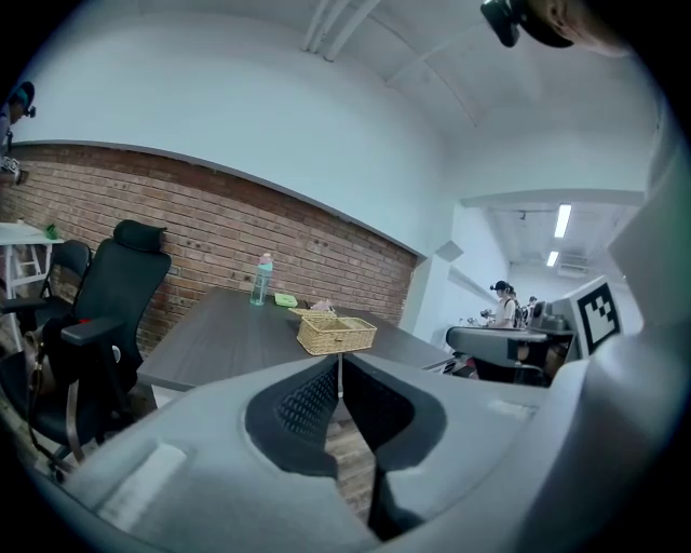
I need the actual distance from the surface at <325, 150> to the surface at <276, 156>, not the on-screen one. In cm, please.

33.0 cm

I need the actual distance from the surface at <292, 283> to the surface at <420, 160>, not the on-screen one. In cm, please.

172.0 cm

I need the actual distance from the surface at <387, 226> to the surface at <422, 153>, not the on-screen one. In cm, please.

103.2 cm

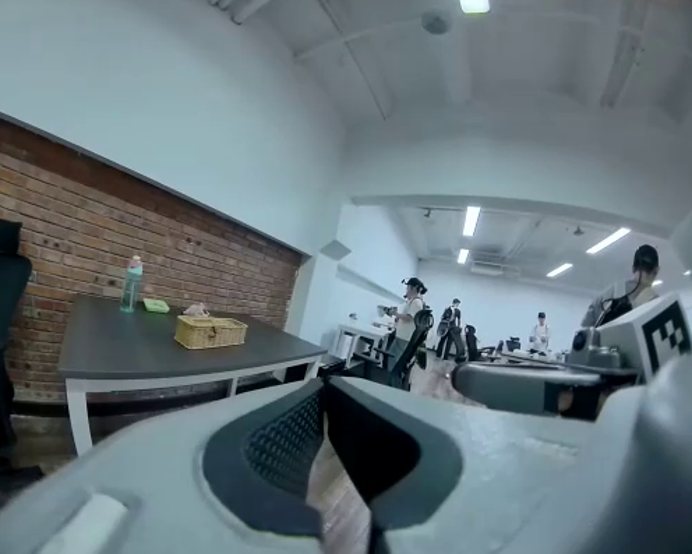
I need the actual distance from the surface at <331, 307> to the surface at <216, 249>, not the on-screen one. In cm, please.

162.1 cm

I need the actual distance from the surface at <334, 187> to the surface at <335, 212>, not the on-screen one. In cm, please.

34.7 cm

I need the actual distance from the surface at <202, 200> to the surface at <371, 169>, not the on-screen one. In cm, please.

166.2 cm

